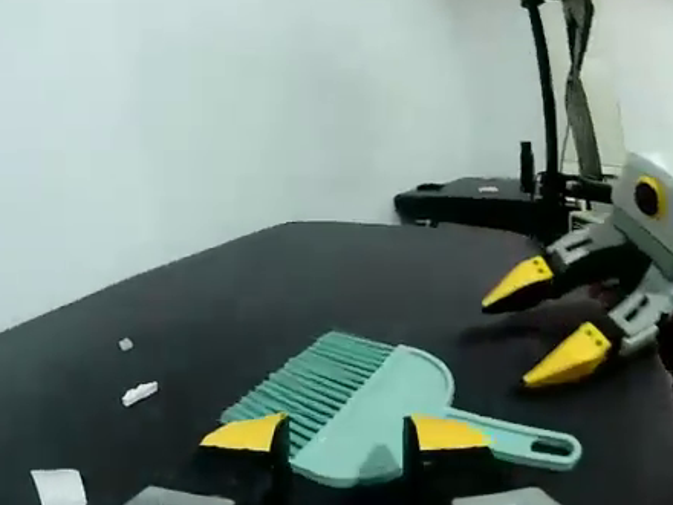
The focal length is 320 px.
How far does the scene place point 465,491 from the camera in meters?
0.057

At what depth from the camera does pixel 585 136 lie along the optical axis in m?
0.461

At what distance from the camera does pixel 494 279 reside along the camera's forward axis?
330 millimetres

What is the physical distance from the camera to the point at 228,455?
0.073 meters

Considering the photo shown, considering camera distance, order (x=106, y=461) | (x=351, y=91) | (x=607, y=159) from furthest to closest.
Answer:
(x=607, y=159) > (x=351, y=91) > (x=106, y=461)

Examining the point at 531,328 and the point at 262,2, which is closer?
the point at 531,328

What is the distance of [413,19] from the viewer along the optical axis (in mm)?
1180

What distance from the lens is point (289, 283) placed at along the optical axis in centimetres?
37.3

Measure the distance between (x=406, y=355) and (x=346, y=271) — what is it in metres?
0.196

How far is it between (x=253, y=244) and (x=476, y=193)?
0.863 m

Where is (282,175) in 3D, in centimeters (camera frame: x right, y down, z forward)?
(-12.9, -18.5, 75.2)

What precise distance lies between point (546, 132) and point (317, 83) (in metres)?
0.607

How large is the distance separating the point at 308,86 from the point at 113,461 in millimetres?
861

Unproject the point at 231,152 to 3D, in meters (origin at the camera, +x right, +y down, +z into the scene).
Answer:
(-0.220, -0.213, 0.636)

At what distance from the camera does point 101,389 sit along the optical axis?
0.186 metres

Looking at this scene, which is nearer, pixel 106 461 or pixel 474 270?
pixel 106 461

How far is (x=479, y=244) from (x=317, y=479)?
1.413 ft

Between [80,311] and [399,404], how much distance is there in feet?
1.435

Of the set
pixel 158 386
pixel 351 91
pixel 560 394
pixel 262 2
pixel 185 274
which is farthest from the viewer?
pixel 351 91

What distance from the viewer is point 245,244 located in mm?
603

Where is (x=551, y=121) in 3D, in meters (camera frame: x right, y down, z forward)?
(0.516, -0.328, 0.614)

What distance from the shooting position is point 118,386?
191mm

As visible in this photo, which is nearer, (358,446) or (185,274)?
(358,446)
